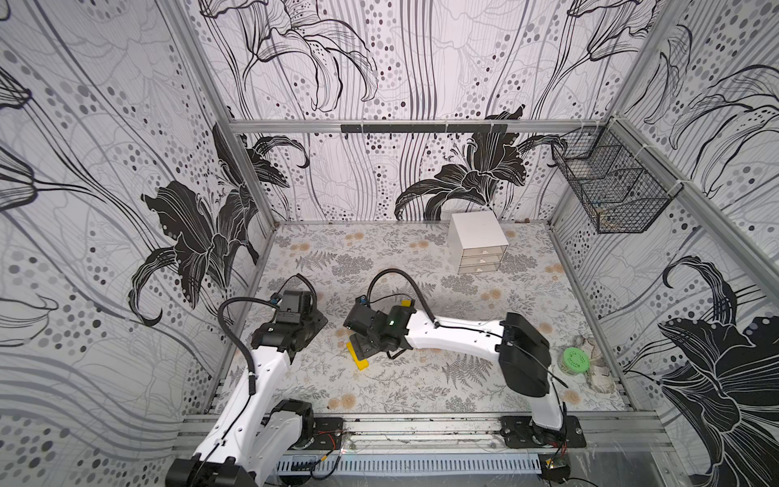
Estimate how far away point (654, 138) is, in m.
0.79
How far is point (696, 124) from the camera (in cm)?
68.0
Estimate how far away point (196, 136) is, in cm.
81.2
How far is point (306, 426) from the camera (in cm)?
67.0
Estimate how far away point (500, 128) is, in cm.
91.6
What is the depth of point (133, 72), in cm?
61.5
